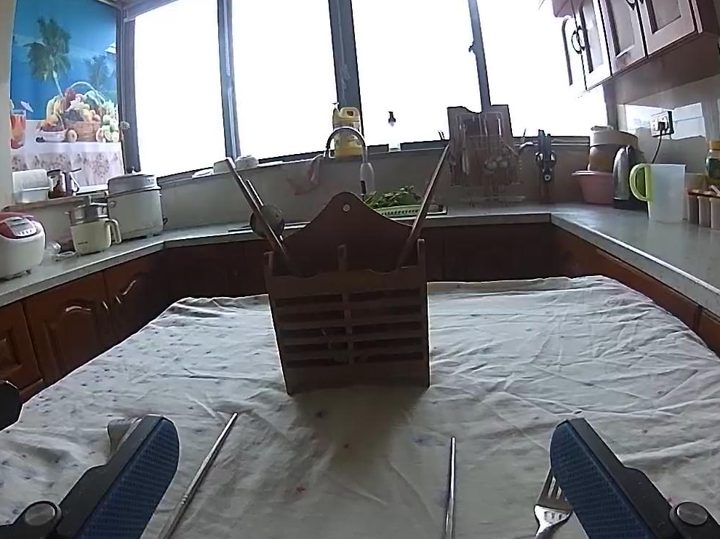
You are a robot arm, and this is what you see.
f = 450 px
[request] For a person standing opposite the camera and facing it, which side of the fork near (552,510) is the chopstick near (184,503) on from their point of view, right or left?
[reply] right
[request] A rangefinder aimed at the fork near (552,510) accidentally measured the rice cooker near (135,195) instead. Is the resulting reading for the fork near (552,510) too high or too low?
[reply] too high
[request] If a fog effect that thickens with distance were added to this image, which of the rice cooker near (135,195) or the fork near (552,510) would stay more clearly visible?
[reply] the fork
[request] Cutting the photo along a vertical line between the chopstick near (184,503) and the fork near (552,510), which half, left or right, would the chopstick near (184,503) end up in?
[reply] left
